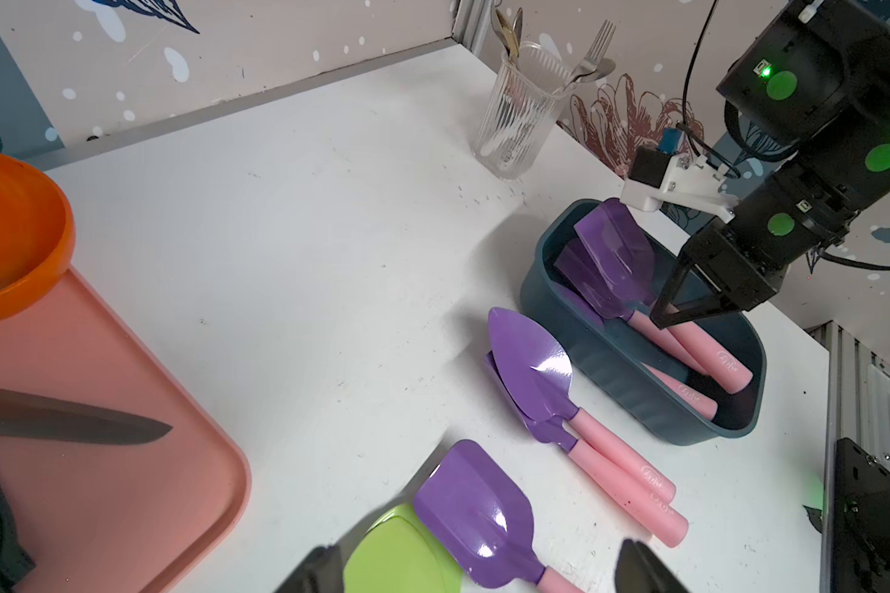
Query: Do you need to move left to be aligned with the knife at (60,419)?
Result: yep
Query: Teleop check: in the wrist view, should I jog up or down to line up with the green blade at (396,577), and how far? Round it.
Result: down: 6 in
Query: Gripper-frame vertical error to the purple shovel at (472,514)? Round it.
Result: down: 6 in
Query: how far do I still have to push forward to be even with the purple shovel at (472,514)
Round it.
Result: 5 in
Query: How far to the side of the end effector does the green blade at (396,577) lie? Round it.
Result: left: 2 in
